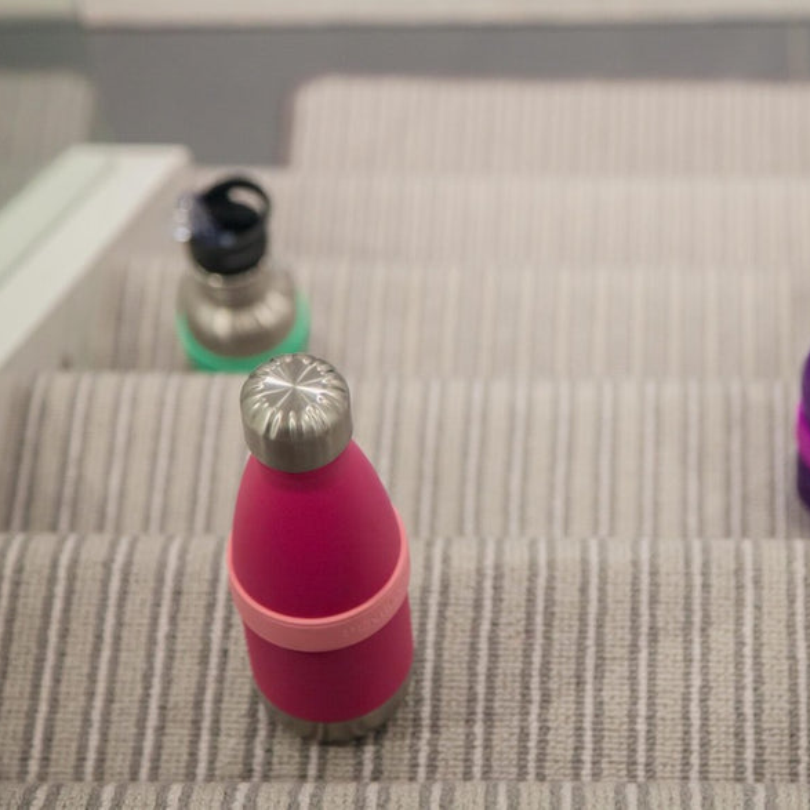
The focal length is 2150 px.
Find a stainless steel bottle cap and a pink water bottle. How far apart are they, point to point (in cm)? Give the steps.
Stainless steel bottle cap: pixel (295, 413), depth ≈ 116.0 cm
Pink water bottle: pixel (316, 558), depth ≈ 121.8 cm
Gap across the image ≈ 8.4 cm
Depth gap = 121.8 − 116.0 = 5.8 cm
Distance = √(gap across the image² + depth gap²) = √(8.4² + 5.8²) = 10.2 cm
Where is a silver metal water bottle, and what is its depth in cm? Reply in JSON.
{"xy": [235, 282], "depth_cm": 164.4}
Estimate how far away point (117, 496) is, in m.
1.536
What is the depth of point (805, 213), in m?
2.055
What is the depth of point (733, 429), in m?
1.581
